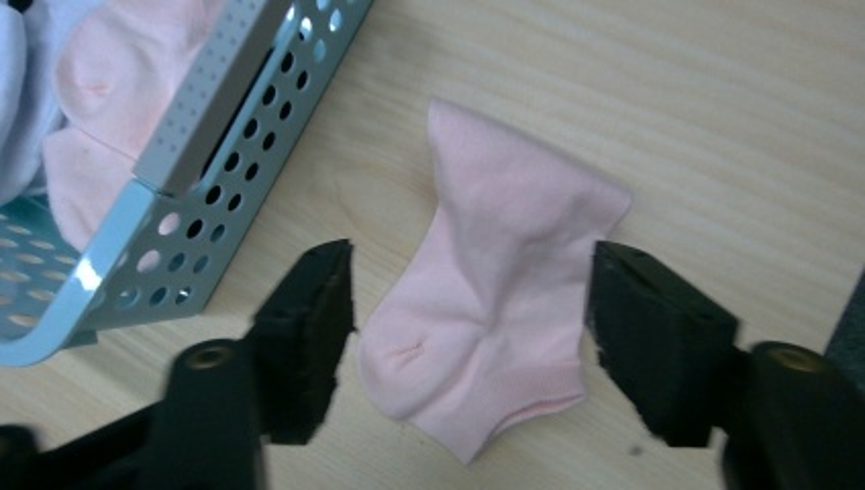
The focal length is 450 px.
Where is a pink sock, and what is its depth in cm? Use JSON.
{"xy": [470, 335], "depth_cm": 19.2}
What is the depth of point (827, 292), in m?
0.174
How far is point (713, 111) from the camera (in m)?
0.187
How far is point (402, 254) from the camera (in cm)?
20.0
